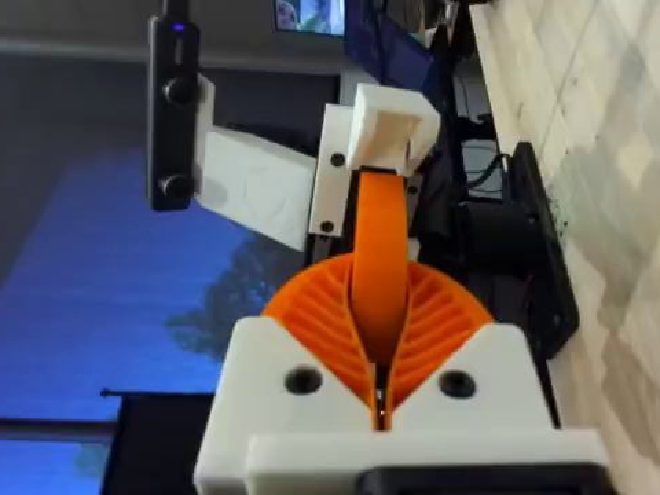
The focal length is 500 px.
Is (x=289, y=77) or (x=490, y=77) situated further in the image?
(x=289, y=77)

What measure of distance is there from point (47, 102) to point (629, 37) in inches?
119.06

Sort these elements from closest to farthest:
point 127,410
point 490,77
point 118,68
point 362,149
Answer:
point 362,149 → point 490,77 → point 127,410 → point 118,68

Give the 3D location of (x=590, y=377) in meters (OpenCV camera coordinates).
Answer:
(0.185, 0.093, 0.347)

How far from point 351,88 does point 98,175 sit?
140.9cm

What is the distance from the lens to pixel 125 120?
8.810ft

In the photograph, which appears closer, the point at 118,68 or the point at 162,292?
the point at 162,292

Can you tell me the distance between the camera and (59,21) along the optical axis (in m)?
2.827

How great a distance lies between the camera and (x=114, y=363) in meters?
2.064

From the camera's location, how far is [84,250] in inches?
91.07

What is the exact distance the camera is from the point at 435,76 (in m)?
0.902

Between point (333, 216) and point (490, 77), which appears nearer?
point (333, 216)

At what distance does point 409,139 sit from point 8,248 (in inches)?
100.44

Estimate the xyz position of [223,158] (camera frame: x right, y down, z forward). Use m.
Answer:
(-0.068, -0.057, 0.329)

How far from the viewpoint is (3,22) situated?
2.858 meters

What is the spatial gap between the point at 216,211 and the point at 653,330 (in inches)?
10.94

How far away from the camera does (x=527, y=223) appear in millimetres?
412

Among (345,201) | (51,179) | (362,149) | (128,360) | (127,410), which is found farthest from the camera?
(51,179)

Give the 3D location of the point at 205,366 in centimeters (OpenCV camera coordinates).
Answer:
(-49.3, 47.5, 205.4)

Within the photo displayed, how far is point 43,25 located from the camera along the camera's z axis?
9.354ft

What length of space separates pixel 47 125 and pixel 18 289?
36.26 inches

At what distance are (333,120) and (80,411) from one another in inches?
81.56

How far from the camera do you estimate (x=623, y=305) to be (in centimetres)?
30.7
